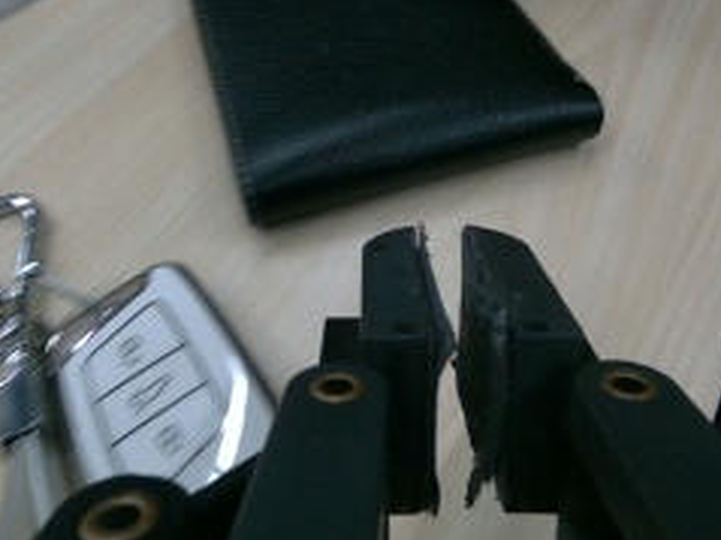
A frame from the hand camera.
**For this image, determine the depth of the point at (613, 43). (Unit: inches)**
Roughly 8.5 inches

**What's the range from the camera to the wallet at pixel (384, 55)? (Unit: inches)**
Roughly 7.3 inches

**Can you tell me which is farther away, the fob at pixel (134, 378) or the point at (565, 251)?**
The point at (565, 251)

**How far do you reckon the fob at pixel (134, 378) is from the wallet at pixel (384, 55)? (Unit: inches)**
Roughly 4.4 inches

